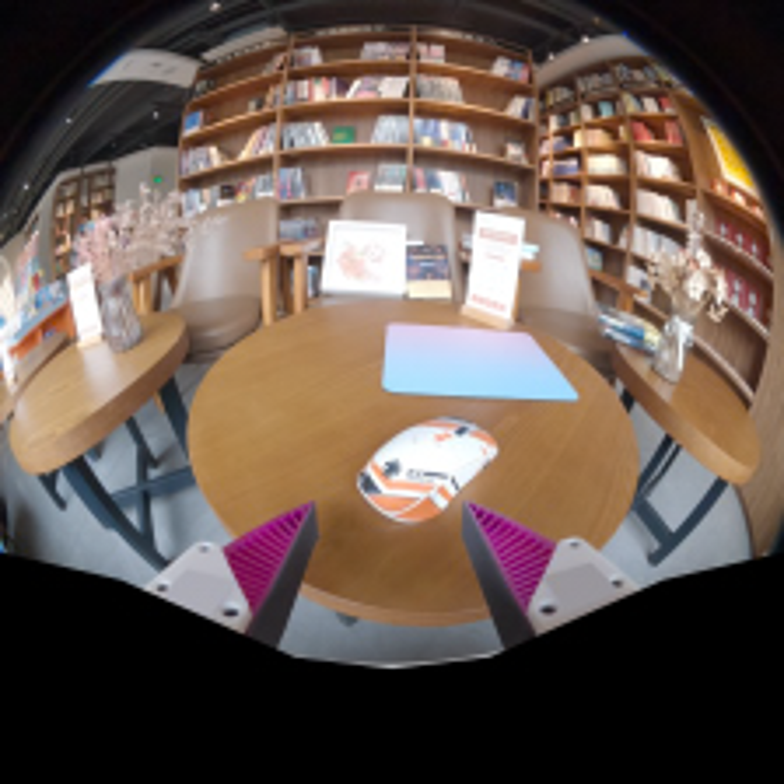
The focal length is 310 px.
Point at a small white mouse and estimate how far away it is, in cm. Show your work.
Pixel: (418, 470)
Edges: (397, 437), (454, 494)
Size in the image = sqrt((454 - 397)**2 + (494 - 437)**2) = 81 px
Actual size ~ 6.4 cm
Distance = focal length * actual size / size in the image = 310 * 6.4 / 81 = 24.5 cm
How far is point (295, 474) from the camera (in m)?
0.241
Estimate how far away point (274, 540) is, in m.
0.111
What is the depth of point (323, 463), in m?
0.253
